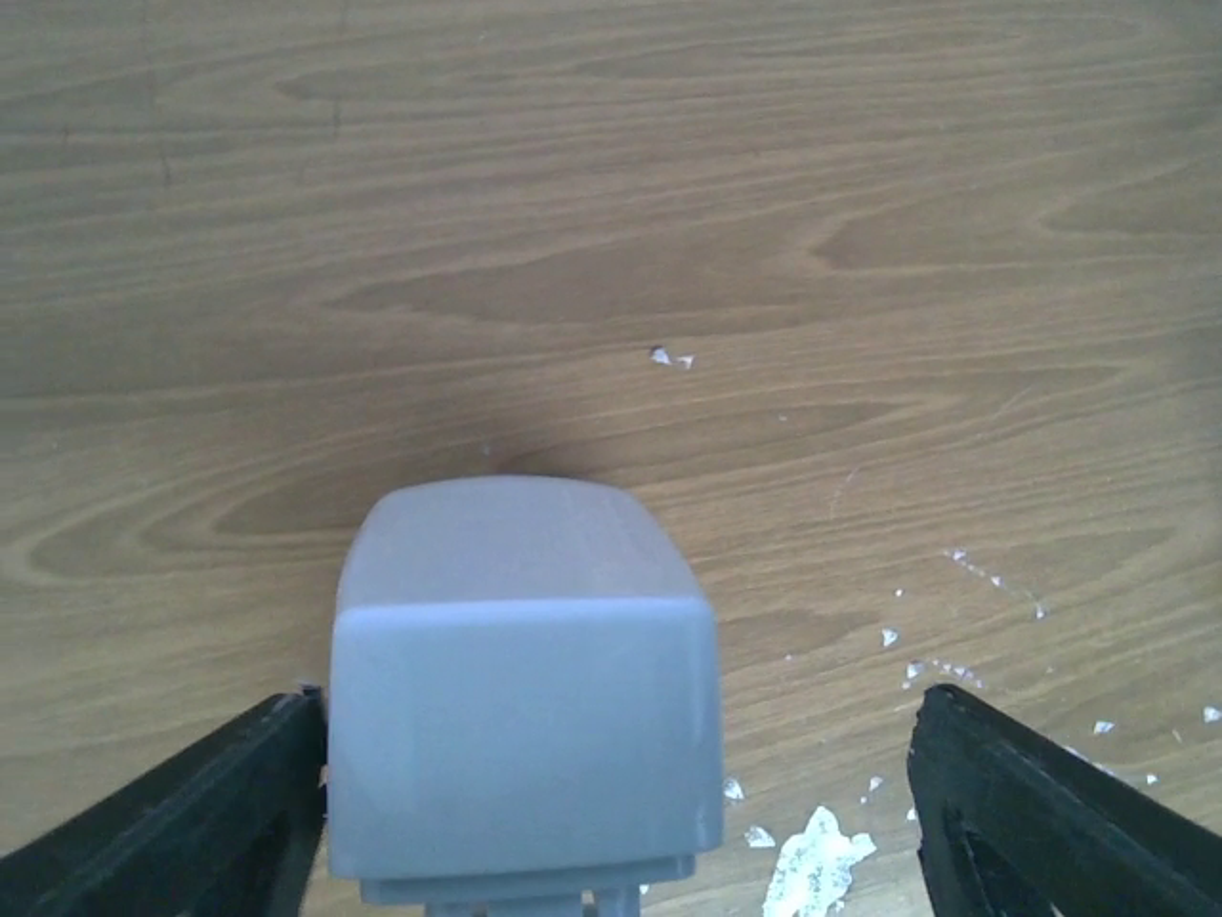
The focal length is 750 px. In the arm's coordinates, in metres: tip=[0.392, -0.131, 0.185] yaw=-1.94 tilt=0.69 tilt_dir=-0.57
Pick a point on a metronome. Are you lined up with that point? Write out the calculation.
Metronome: at (526, 688)
Going straight down, the gripper lands at: (614, 735)
Error right in the image ≈ -0.012 m
Error up in the image ≈ 0.007 m
Image right, in the arm's axes = (cos(yaw), sin(yaw)) = (cos(-1.94), sin(-1.94)) = (-0.361, -0.933)
Image up, in the arm's axes = (-sin(yaw), cos(yaw)) = (0.933, -0.361)
Move = error right × image right + error up × image up = -0.012 × (-0.361, -0.933) + 0.007 × (0.933, -0.361) = (0.011, 0.009) m
New position = tip + move = (0.392, -0.131) + (0.011, 0.009) = (0.403, -0.122) m
Length of the move = √(0.011² + 0.009²) = 0.014 m
Lined up (within 0.02 m)? 0.014 < 0.02, so yes
